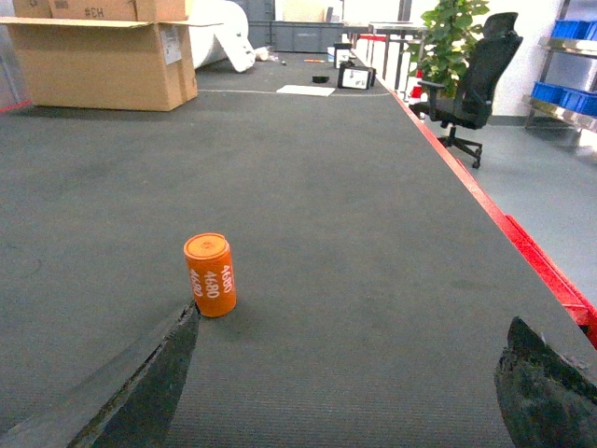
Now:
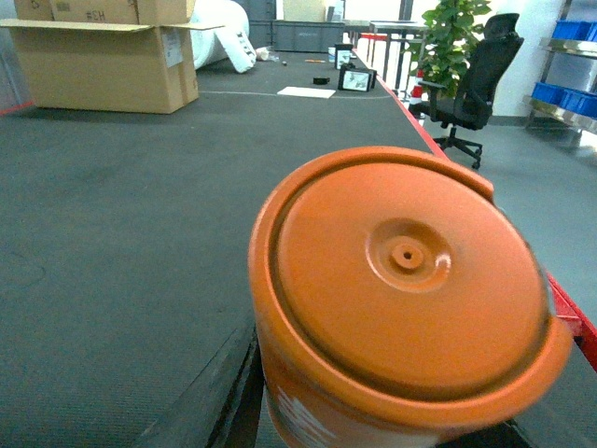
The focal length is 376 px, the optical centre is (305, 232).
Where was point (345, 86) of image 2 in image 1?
[345, 84]
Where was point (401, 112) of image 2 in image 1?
[401, 109]
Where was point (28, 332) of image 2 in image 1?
[23, 323]
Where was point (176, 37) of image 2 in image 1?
[175, 35]
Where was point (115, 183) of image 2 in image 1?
[113, 178]
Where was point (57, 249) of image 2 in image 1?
[53, 242]
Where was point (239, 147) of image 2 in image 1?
[238, 142]
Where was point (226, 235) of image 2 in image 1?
[224, 228]
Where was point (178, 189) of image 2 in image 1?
[177, 184]
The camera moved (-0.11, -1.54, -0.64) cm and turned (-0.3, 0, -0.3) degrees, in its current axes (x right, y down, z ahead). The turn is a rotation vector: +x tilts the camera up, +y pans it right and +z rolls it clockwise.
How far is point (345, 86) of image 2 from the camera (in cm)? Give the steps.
Same point in image 1: (345, 84)
Lens distortion: small
Corrected for the turn = (345, 84) rotated by (0.3, 0, 0.3) degrees = (346, 82)
Shift in y = 82 - 86 = -4 px, too small to triangulate
Estimated depth ~ 156.5 cm
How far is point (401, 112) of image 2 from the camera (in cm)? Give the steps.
Same point in image 1: (401, 109)
Lens distortion: small
Corrected for the turn = (401, 109) rotated by (0.3, 0, 0.3) degrees = (402, 107)
Shift in y = 107 - 112 = -5 px, too small to triangulate
Estimated depth ~ 127.8 cm
